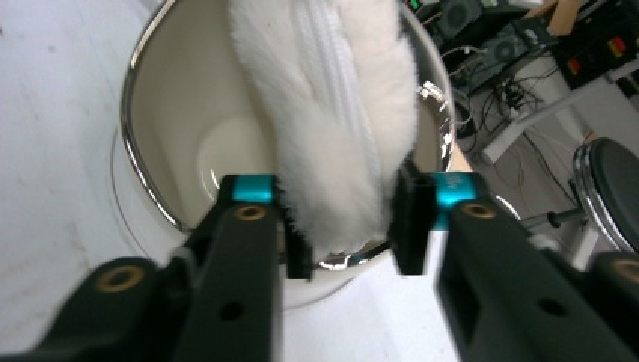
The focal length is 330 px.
What is the true 3D distance from the spot at pixel column 451, row 58 to the spot at pixel column 394, row 315, in m? A rough figure will do.
1.41 meters

Is the white fluffy cloth less than 0.04 meters away from where the picture was taken?
nope

Estimate, in the real 3D scene, the distance from the spot at pixel column 517, row 113 to the spot at pixel column 318, row 248. [m] A rough figure will do.
1.83 meters

